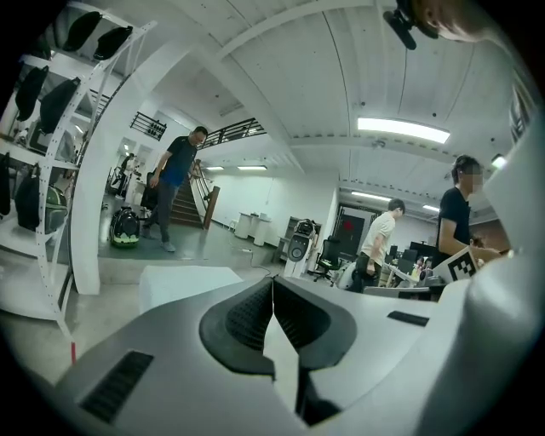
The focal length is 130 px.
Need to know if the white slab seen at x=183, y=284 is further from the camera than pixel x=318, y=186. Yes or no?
no
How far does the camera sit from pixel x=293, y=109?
1.766 m
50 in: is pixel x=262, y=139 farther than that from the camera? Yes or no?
yes
